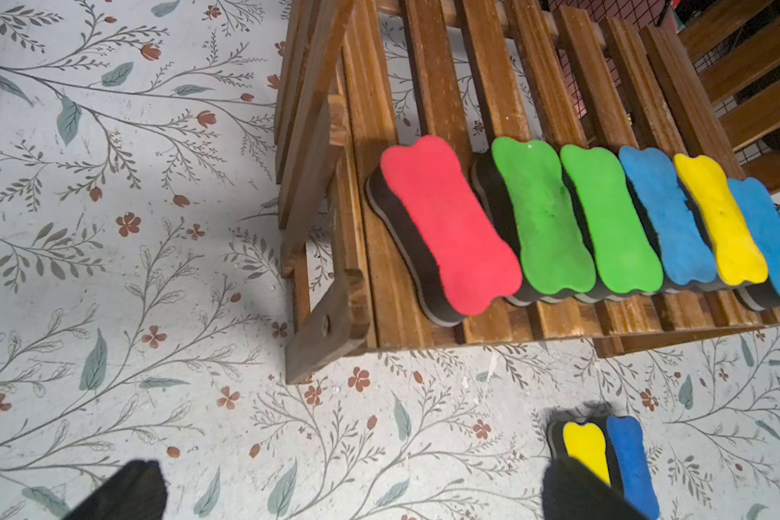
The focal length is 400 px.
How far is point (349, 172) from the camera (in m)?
0.163
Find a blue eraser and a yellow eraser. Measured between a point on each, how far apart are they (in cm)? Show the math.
Blue eraser: at (685, 253), depth ≈ 18.8 cm
Yellow eraser: at (741, 266), depth ≈ 19.5 cm
Difference in the image plane ≈ 3.3 cm
Depth difference = 19.5 - 18.8 = 0.7 cm
Distance = sqrt(difference in the image plane^2 + depth difference^2) = sqrt(3.3^2 + 0.7^2) = 3.4 cm
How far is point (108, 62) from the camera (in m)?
0.329
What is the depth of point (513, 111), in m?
0.219
